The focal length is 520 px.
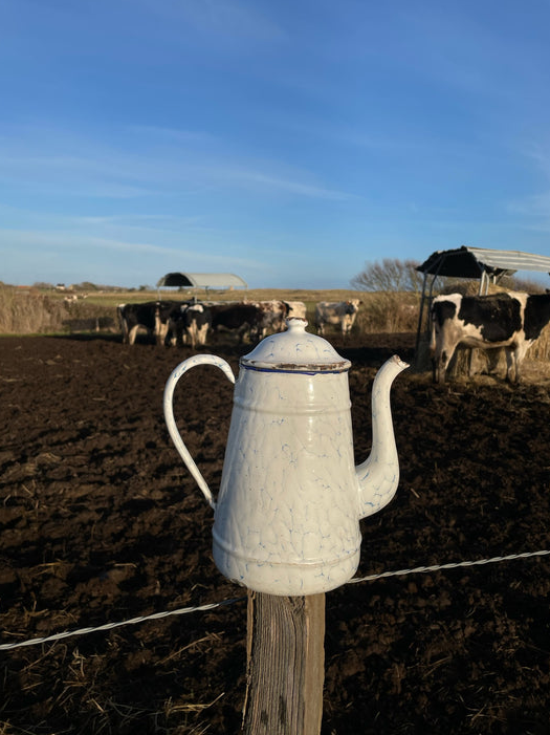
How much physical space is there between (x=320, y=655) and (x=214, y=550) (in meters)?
0.35

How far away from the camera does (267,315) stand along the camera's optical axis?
53.1ft

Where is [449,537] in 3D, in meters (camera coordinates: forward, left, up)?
(3.17, -1.07, -1.03)

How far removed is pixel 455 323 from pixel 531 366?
7.47 ft

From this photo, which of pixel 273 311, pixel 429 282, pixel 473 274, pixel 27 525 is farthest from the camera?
pixel 429 282

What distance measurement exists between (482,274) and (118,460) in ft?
21.0

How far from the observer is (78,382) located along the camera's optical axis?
844cm

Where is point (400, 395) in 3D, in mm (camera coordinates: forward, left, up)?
(7061, -1705, -384)

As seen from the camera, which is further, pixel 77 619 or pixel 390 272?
pixel 390 272

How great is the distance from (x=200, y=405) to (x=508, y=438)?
12.0ft

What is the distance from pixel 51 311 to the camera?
2215 centimetres

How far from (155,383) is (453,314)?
4.69 metres

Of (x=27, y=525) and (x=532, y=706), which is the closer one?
(x=532, y=706)

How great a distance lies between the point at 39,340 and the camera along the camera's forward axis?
15.5 m

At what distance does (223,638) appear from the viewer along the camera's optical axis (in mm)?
2277

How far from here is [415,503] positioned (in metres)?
3.67

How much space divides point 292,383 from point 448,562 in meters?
2.23

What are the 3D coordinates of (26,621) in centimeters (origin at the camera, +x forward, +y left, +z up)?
(239, 114, -116)

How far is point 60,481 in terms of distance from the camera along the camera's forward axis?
4032mm

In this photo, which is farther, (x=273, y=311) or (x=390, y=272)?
(x=390, y=272)

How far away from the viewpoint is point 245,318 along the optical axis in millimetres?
15920

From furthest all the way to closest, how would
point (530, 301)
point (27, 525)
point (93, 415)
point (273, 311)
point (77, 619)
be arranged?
point (273, 311) > point (530, 301) > point (93, 415) > point (27, 525) > point (77, 619)

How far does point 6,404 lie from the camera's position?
681cm
